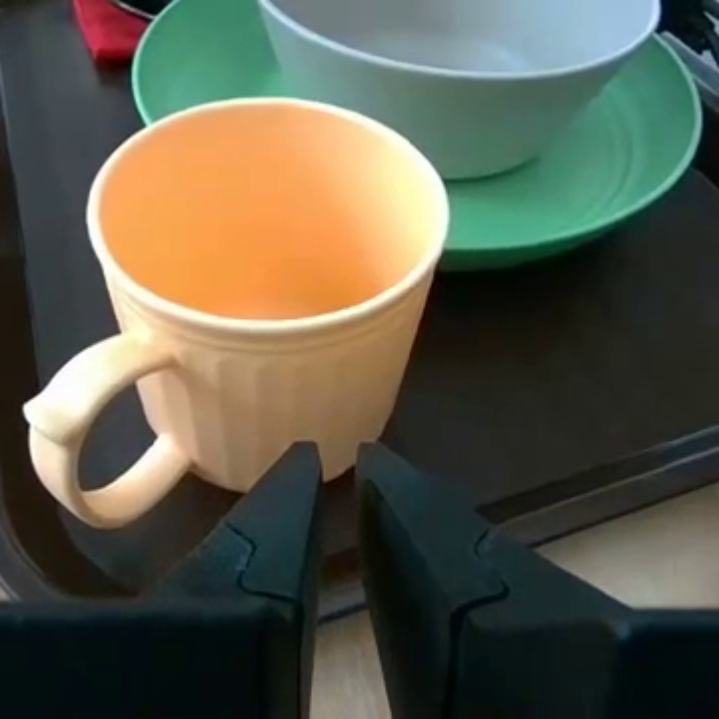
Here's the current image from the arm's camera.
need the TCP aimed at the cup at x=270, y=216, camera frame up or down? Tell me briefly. Up from the camera's view.
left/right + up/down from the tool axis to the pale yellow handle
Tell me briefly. I'd say 1.9 in left and 0.3 in up.
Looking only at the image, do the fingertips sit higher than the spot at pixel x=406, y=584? Yes.
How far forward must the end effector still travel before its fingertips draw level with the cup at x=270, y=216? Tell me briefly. Around 4.4 in to go.
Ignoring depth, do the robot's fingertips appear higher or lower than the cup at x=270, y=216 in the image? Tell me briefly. In the image, the robot's fingertips appear lower than the cup at x=270, y=216.
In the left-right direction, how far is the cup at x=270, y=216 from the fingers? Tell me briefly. 0.6 in left.
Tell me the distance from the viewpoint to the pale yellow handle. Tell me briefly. About 5.6 in.
